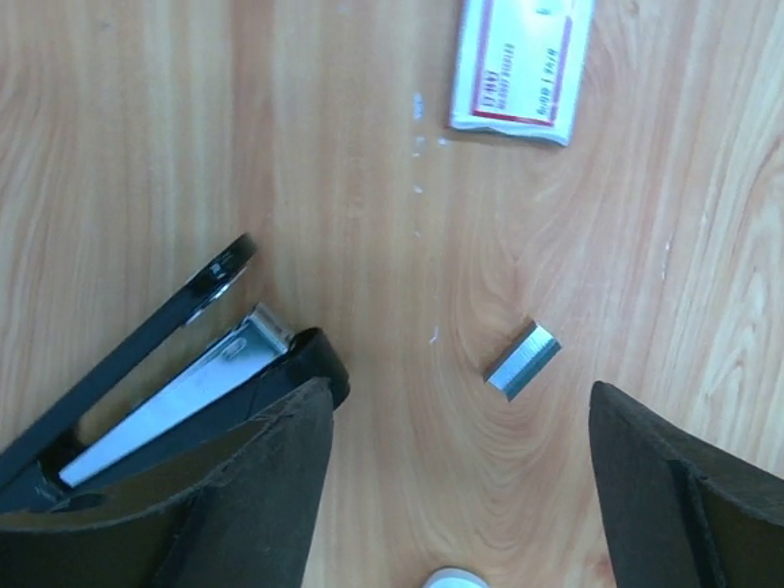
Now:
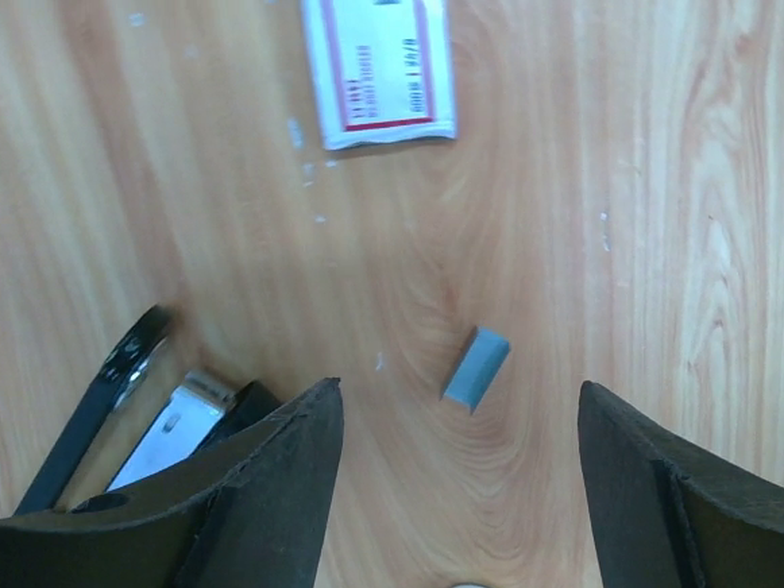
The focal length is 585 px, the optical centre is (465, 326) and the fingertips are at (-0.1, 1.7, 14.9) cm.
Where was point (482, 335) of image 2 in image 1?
[537, 330]
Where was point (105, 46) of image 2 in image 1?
out of view
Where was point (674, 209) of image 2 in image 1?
[727, 254]
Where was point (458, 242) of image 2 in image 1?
[536, 239]
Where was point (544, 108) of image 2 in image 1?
[642, 140]
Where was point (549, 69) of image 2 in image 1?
[655, 108]
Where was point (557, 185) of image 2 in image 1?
[636, 210]
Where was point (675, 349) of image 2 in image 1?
[698, 380]
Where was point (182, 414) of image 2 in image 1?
[245, 344]
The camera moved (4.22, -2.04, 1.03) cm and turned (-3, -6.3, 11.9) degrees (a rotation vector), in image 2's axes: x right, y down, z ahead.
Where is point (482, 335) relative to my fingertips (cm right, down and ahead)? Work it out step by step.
In image 1: (537, 330)
Lens distortion: small
Corrected for the turn = (537, 330) rotated by (3, 6.3, -11.9) degrees = (599, 277)
Disparity in x = 599 − 482 = 117 px
Pixels from centre = 599 − 465 = 134 px
Depth = (focal length × move right − pixels from centre × move ahead) ÷ disparity = (585 × 4.22 − 134 × 1.03) ÷ 117 = (2468.7 − 138.02) ÷ 117 = 2330.68 ÷ 117 = 19.9 cm
Right of the camera = (x − centre x) × depth ÷ focal length = (482 − 465) × 19.9 ÷ 585 = 0.6 cm
Down from the camera = (y − centre y) × depth ÷ focal length = (335 − 326) × 19.9 ÷ 585 = 0.3 cm
Offset = (right, down, depth) − fingertips = (0.6, 0.3, 19.9) − (-0.1, 1.7, 14.9) = (0.7, -1.4, 5.0) cm
If I closed now, would that point be between the fingertips? no
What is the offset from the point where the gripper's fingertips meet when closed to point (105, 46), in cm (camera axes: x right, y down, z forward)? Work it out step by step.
In image 1: out of view, so can't triangulate
Depth ≈ 17.1 cm
Right of the camera ≈ -10.7 cm
Down from the camera ≈ -8.3 cm
Offset = (right, down, depth) − fingertips = (-10.7, -8.3, 17.1) − (-0.1, 1.7, 14.9) = (-10.6, -10.0, 2.2) cm
If I closed now, would that point be between the fingertips? no
